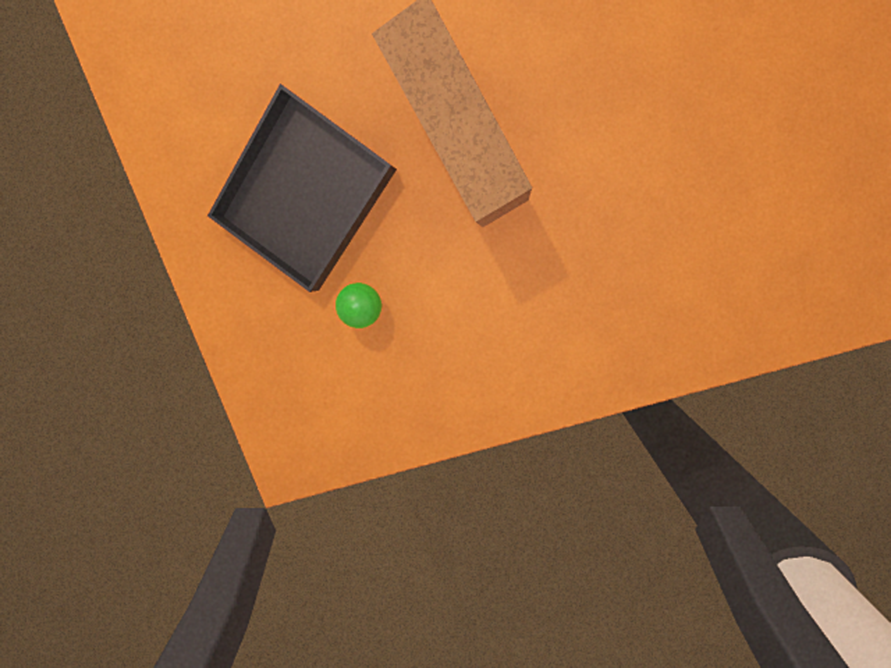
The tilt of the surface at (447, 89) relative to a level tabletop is 0 degrees.
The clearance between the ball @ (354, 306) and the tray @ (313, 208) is 2.4 cm.
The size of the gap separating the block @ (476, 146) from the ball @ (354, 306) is 11.3 cm.
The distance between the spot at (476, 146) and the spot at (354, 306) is 17.0 cm.
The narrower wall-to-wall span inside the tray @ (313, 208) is 11.5 cm.
